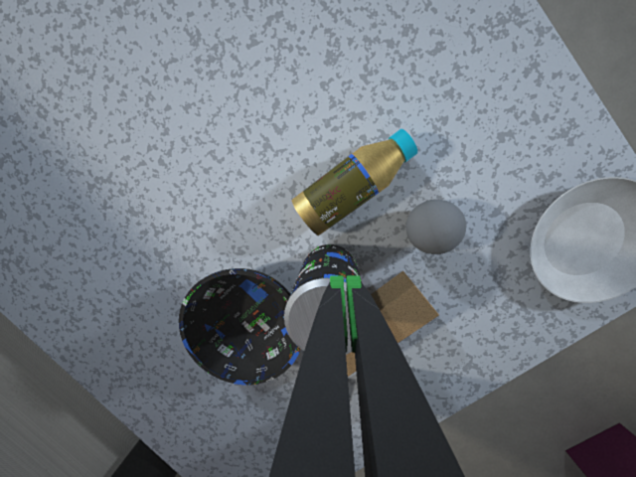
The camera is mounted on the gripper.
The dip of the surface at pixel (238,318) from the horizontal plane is 0 degrees.
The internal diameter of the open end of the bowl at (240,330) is 5.1 inches.
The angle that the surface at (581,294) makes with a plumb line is 55 degrees.
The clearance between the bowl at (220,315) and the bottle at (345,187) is 2.6 inches.
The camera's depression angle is 78 degrees.
